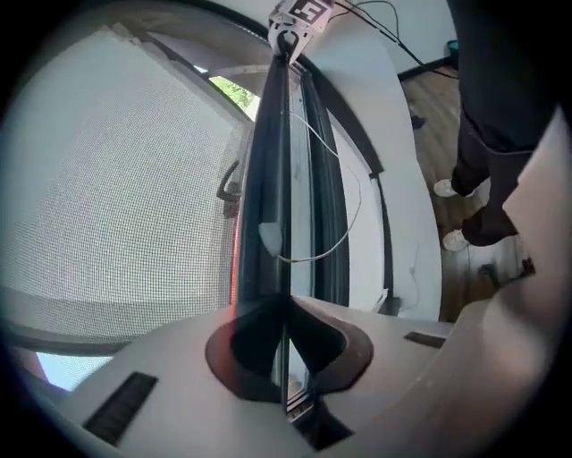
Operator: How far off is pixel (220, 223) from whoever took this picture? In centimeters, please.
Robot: 39.3cm
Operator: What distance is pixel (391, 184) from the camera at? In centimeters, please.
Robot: 79.5cm
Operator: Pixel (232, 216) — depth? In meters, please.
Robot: 0.408m
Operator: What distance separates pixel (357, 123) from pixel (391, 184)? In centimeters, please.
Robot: 51.8cm
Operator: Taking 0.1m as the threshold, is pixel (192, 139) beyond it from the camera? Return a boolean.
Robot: true
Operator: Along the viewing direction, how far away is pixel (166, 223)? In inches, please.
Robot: 10.2in
